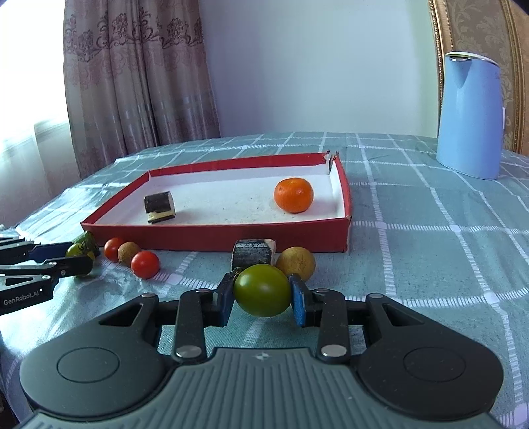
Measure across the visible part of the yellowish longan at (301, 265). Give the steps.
Real size ≈ 2.9 cm
Endpoints: (280, 254), (314, 272)
Size in pixels = √((314 - 280)² + (272 - 254)²) = 38 px
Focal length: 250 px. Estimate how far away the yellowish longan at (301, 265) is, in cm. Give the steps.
Depth = focal length · real size / size in pixels = 250 · 2.9 / 38 = 19.1 cm
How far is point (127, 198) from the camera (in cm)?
35.4
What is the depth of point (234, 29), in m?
1.054
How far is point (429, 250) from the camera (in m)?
0.191
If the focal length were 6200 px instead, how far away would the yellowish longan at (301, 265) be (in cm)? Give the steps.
Depth = focal length · real size / size in pixels = 6200 · 2.9 / 38 = 473.2 cm
